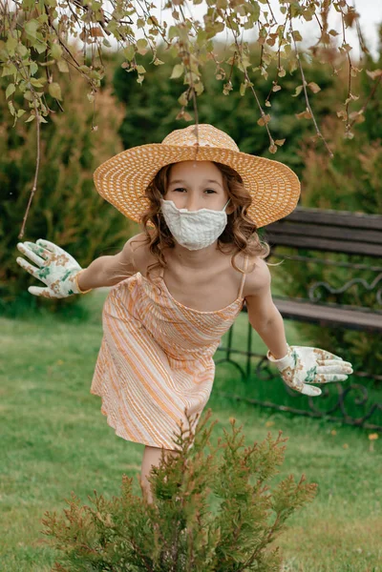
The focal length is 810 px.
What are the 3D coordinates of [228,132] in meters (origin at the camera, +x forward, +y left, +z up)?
(12.90, -0.60, 2.44)

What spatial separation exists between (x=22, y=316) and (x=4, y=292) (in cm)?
32

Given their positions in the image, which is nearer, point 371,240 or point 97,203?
point 371,240

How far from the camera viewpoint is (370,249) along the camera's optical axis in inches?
212

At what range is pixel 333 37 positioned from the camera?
218cm

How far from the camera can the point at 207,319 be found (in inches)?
107

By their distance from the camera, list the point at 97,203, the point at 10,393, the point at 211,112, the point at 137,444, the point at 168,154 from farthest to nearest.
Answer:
1. the point at 211,112
2. the point at 97,203
3. the point at 10,393
4. the point at 137,444
5. the point at 168,154

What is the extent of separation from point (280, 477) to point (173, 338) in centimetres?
188

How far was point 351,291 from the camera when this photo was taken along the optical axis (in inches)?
233

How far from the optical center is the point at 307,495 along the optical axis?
206 cm

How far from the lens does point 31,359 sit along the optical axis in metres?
6.51

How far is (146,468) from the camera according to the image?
2570mm

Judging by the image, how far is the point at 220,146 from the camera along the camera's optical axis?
256 cm

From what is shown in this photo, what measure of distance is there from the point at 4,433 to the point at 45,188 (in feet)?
12.3

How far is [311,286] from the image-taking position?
5938mm

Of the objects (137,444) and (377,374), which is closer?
(137,444)

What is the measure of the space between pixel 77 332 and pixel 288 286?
91.8 inches

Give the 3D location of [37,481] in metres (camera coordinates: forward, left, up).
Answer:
(4.04, 0.76, -0.97)

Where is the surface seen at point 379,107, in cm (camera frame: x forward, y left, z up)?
(592, -137, 130)

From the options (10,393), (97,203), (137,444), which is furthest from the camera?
(97,203)

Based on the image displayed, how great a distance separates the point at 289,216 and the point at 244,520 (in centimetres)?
393

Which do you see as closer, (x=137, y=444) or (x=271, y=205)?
(x=271, y=205)

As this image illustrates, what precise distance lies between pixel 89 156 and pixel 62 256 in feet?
17.1
